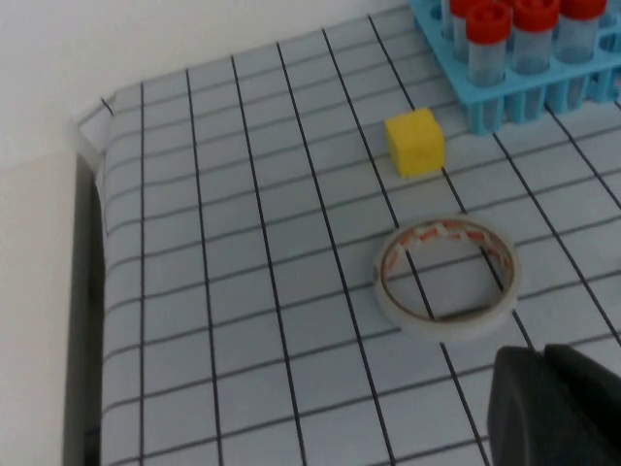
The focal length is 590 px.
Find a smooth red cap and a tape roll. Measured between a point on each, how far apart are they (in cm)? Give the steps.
Smooth red cap: at (488, 21), depth: about 39.0 cm
Tape roll: at (481, 322), depth: about 36.5 cm
Offset in the image plane: about 19.4 cm
Depth offset = 39.0 - 36.5 = 2.5 cm
Total distance = sqrt(offset in the image plane^2 + depth offset^2) = sqrt(19.4^2 + 2.5^2) = 19.6 cm
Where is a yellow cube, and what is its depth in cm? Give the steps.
Location: (414, 135)
Opposite edges: (409, 113), (424, 173)
Apparent size = sqrt((424 - 409)^2 + (173 - 113)^2) = 62 px
Physical size: about 4.9 cm
Depth = focal length * physical size / apparent size = 590 * 4.9 / 62 = 46.6 cm
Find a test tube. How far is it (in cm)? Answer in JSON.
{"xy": [536, 16], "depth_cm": 40.3}
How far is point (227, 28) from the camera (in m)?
0.626
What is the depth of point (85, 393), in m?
0.507
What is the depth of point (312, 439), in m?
0.356
